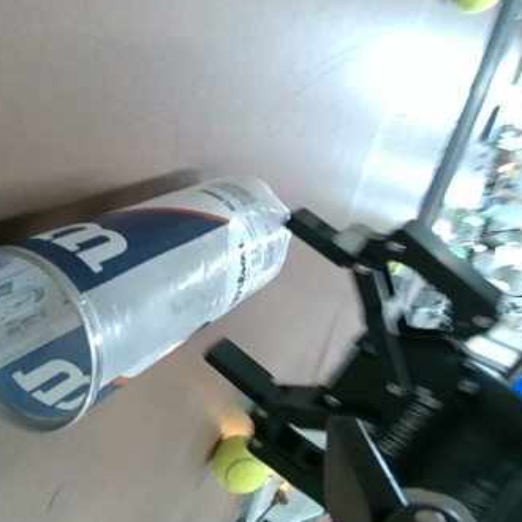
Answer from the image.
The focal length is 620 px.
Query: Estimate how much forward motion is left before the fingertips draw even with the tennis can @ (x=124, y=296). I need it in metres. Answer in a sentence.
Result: Ignoring sideways offset, the tennis can @ (x=124, y=296) is ahead of the fingertips along the gripper's pointing direction by 0.074 m.
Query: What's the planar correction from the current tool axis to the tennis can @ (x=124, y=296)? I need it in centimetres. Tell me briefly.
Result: You'd move 1.3 cm to the left and 2.7 cm up.
